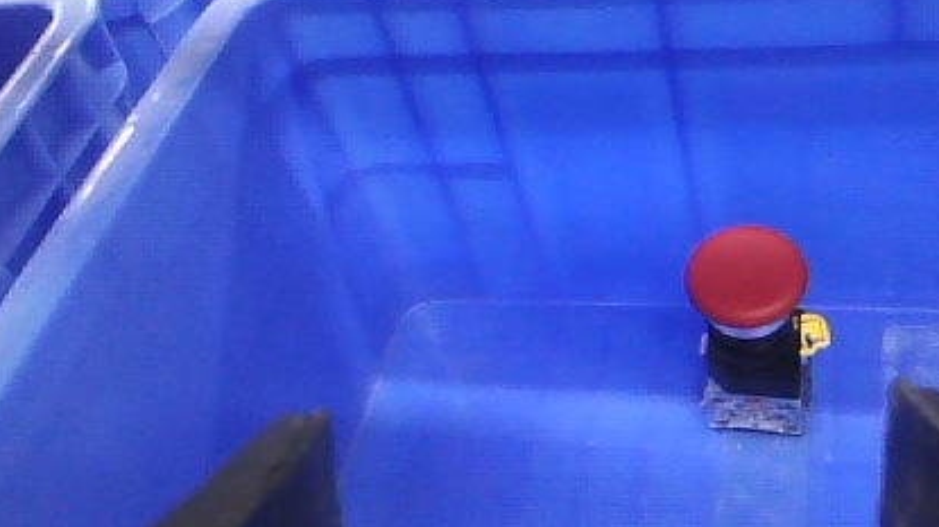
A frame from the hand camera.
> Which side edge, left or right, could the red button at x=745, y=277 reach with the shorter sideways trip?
Right.
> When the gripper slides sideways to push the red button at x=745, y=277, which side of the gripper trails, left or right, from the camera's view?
Left.
